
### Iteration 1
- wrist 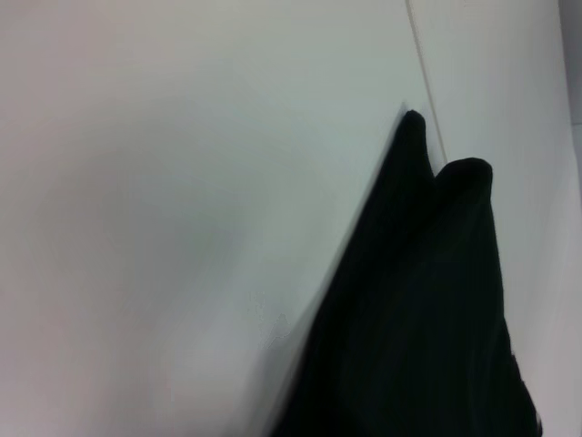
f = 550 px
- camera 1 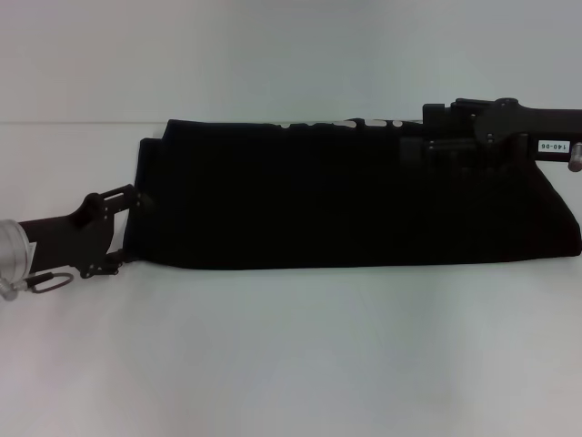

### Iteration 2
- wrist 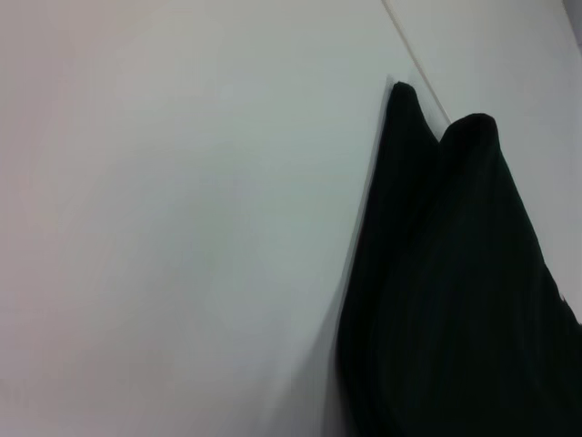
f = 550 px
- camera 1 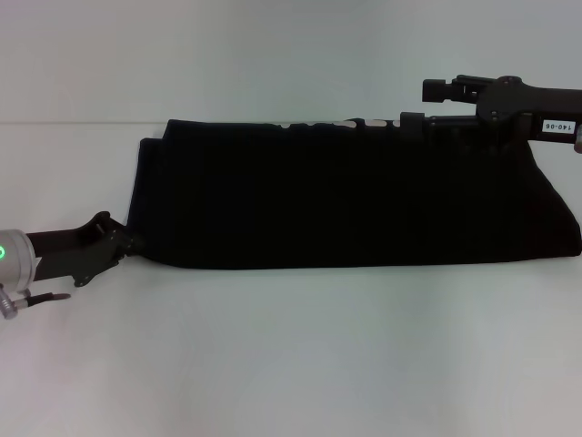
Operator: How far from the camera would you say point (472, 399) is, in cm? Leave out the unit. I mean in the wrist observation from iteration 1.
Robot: 32.1
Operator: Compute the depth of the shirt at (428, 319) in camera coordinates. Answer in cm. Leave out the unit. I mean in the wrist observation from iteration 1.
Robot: 27.1
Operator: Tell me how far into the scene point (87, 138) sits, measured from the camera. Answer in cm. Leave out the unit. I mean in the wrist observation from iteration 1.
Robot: 13.1
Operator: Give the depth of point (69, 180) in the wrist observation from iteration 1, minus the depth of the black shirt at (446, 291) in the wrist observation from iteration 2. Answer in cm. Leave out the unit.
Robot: -12.4
